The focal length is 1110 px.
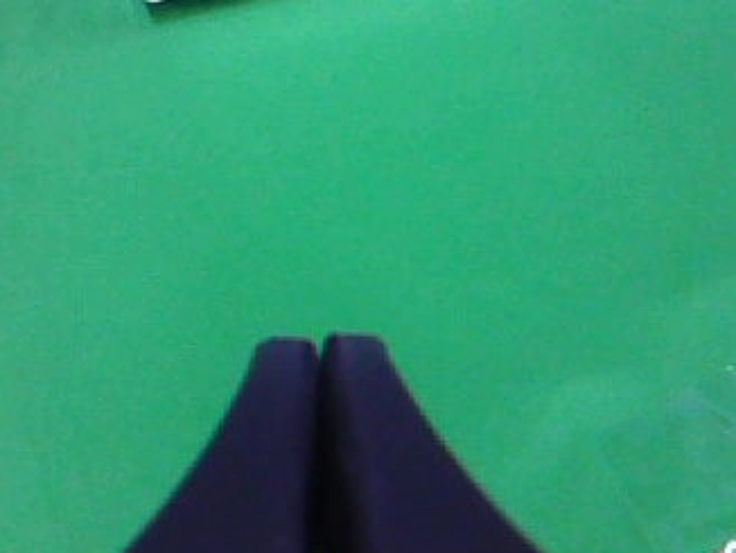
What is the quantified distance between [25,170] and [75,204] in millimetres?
33

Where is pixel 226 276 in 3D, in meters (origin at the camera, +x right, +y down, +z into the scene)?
(-0.058, 0.000, 0.461)

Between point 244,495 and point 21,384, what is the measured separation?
0.371m

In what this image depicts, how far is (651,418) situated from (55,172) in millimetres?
273

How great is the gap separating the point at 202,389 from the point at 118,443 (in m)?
0.036

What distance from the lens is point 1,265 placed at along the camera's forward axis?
1.539 ft

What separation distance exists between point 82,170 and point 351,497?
43.0 cm

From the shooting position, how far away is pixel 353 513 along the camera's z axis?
0.294ft

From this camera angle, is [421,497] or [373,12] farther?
[373,12]

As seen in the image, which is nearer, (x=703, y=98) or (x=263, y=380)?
(x=263, y=380)

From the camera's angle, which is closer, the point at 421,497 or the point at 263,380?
the point at 421,497

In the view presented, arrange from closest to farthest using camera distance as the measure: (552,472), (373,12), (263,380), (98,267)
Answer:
1. (263,380)
2. (552,472)
3. (98,267)
4. (373,12)

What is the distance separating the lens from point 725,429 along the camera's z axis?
41.5 centimetres

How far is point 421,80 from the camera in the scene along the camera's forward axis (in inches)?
20.40

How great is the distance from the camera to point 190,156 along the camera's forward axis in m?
0.498

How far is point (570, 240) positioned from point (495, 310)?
4.6 centimetres

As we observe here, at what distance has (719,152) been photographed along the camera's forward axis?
19.12 inches

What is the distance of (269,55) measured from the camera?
1.748ft

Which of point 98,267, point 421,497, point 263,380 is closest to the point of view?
point 421,497

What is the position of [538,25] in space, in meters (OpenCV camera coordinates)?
(0.083, -0.121, 0.535)

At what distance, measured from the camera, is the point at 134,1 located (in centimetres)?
56.0

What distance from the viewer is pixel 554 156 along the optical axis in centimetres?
48.8

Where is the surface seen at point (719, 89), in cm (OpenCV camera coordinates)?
(15.9, -8.5, 50.7)
